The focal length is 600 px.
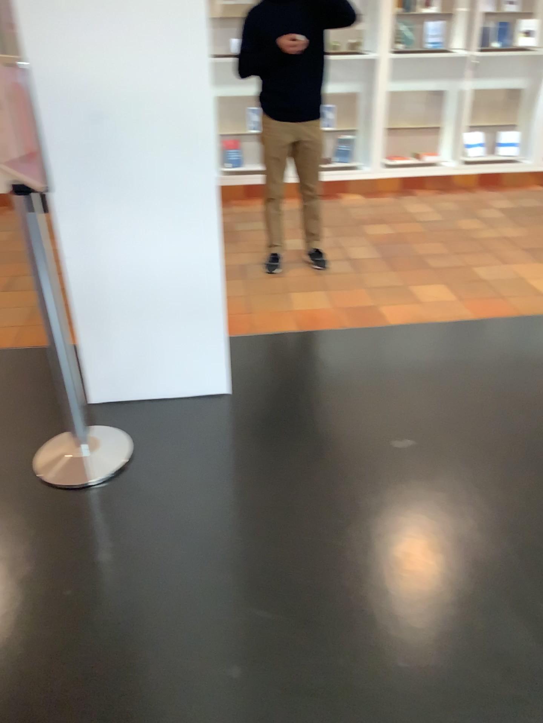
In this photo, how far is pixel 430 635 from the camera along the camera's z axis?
1604 millimetres

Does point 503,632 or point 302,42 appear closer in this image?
point 503,632

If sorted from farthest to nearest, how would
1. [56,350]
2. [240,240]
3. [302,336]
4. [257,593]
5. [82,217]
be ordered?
[240,240]
[302,336]
[82,217]
[56,350]
[257,593]

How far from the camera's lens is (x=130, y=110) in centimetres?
205

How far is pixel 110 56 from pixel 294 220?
2838mm

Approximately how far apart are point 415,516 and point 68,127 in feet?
5.82

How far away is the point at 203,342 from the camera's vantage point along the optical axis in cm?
252

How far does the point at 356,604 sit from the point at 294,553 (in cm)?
25

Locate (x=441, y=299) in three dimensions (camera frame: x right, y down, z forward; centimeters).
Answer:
(100, -32, 351)

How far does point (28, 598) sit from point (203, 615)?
1.68ft

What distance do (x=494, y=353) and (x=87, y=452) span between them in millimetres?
1964

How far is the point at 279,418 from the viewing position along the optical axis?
2.50 meters

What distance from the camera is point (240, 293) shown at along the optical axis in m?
3.62

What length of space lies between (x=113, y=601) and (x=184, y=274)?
1.22 m

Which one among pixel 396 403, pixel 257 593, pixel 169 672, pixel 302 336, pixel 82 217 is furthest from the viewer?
pixel 302 336

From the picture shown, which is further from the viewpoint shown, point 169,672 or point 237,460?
point 237,460

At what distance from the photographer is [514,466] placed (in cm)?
221

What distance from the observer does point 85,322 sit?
7.94 ft

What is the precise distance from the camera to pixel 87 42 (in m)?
1.93

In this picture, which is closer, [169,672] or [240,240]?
[169,672]

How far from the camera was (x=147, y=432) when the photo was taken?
7.99ft

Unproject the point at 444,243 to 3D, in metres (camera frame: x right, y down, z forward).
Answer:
(1.27, -0.81, 4.37)

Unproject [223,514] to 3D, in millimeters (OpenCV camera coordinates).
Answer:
(-157, 538, 2006)
